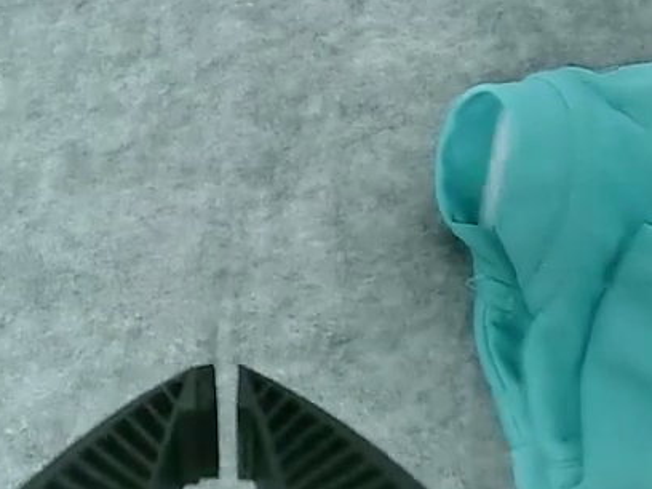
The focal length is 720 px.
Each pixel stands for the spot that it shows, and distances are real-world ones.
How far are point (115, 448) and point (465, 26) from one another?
198mm

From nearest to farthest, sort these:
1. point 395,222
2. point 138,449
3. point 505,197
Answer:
point 138,449 → point 505,197 → point 395,222

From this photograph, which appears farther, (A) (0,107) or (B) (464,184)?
(A) (0,107)

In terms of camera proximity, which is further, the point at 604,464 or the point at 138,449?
the point at 604,464

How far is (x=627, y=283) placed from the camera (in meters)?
0.227

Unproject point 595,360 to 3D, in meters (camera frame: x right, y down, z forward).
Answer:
(0.082, 0.036, 0.229)

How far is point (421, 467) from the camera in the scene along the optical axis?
23.1cm

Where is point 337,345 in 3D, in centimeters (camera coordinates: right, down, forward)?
(0.4, 3.4, 23.9)

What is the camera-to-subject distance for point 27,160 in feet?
0.849

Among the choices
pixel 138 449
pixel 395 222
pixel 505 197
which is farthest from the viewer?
pixel 395 222

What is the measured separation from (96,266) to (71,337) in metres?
0.027

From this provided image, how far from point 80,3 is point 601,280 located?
0.207 meters

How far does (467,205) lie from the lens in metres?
0.231

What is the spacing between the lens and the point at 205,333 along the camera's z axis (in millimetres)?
244

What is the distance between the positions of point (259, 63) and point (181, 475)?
0.174 metres

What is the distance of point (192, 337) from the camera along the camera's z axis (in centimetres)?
24.4

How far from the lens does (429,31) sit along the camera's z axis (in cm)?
25.5

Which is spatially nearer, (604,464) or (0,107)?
(604,464)

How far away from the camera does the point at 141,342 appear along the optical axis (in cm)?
24.5

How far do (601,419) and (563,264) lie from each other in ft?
0.160

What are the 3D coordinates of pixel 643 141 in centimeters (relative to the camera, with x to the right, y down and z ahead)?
(9.1, -3.0, 22.1)

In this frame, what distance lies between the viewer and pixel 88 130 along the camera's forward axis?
0.850 ft

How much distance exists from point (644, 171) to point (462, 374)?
0.081m
